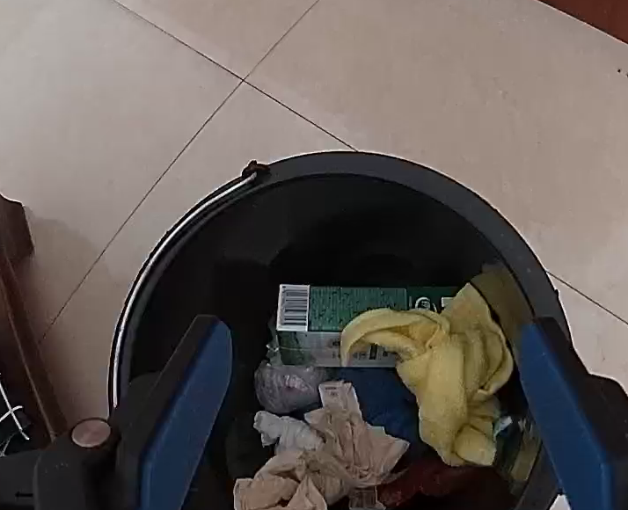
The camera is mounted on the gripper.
### Which is closer to the camera if you compare the point at (404, 130) and the point at (374, 168)?
the point at (374, 168)

### How far does the point at (209, 114) lie from the point of view of this shot?
63.2 centimeters

### Taking the point at (346, 218) as the closer one, how much farther is the point at (108, 258)?
28.5 centimeters

### From the camera, how far is the point at (490, 123)?
52.1 centimeters

### Checking: how far is the point at (479, 174) from the point at (404, 130)?
9.4 centimeters

### What's the z-distance of the point at (479, 174) from the camera?
51.0 centimeters

